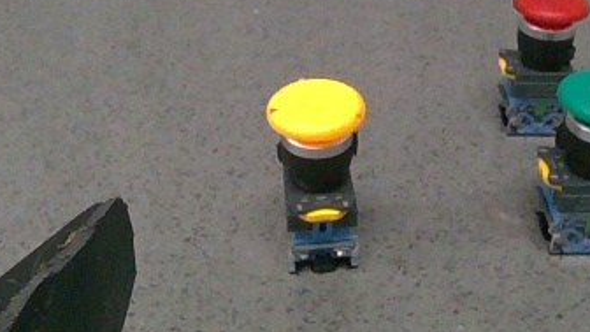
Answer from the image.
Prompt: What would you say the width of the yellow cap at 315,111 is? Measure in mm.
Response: 39 millimetres

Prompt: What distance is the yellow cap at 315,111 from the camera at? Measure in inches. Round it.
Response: 11 inches

